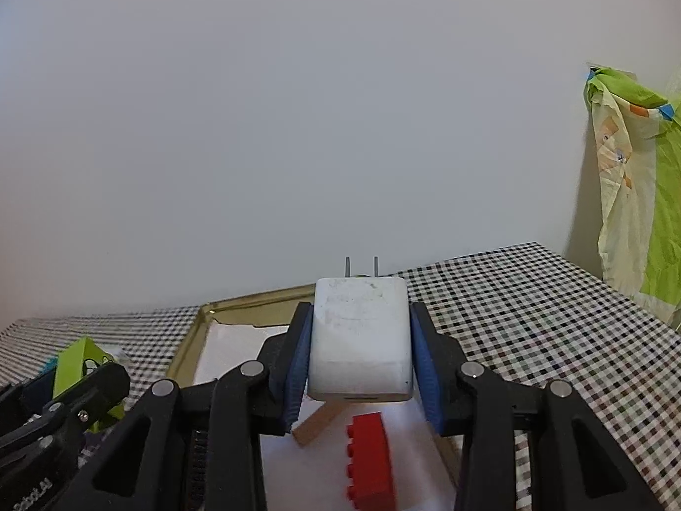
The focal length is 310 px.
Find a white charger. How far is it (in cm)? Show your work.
Position in the image: (361, 338)
Opposite edges: (311, 339), (410, 339)
Size in pixels = 410 - 311 = 99 px
Real size: about 3.5 cm
Depth = focal length * real size / size in pixels = 310 * 3.5 / 99 = 11.0 cm
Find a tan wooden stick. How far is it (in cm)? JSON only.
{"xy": [318, 423], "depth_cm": 18.8}
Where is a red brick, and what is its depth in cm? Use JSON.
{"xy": [370, 466], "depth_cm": 13.1}
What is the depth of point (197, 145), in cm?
34.8
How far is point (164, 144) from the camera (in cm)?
34.0
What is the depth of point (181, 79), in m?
0.314
